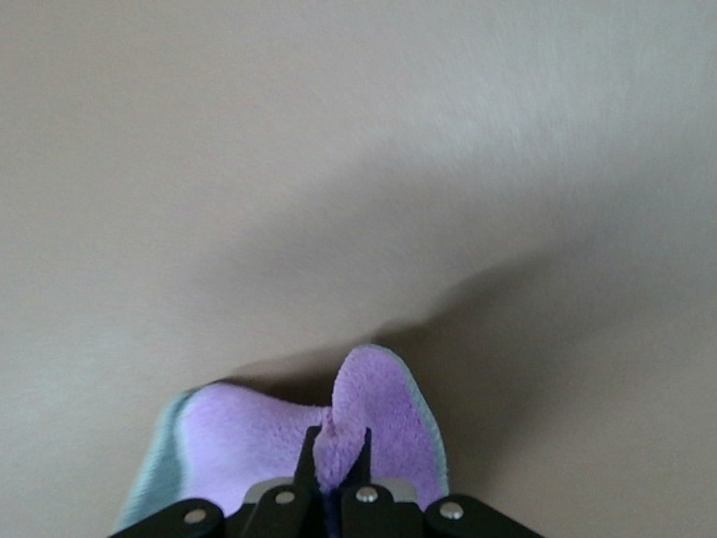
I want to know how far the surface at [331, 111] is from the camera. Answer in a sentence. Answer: Measured from the camera, the surface at [331, 111] is 207 mm away.
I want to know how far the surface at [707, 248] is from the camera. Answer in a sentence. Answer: Measured from the camera, the surface at [707, 248] is 185 mm away.
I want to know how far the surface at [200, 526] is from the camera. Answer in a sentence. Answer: Measured from the camera, the surface at [200, 526] is 107 mm away.
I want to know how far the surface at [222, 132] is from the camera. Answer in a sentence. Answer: Measured from the camera, the surface at [222, 132] is 219 mm away.
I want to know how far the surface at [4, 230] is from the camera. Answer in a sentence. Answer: Measured from the camera, the surface at [4, 230] is 250 mm away.
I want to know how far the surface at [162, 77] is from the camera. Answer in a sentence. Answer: Measured from the camera, the surface at [162, 77] is 221 mm away.
